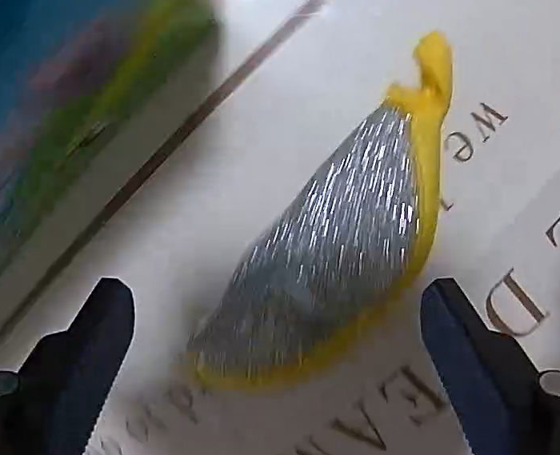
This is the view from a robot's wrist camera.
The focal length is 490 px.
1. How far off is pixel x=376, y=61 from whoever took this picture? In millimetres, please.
approximately 168 mm
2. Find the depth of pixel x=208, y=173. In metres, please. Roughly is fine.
approximately 0.18 m
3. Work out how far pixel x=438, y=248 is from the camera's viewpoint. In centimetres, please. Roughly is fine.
approximately 18 cm
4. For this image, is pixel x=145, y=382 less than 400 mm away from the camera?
yep
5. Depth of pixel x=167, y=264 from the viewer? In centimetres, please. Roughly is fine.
approximately 19 cm
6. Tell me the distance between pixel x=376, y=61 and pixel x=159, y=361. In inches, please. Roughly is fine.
approximately 6 in
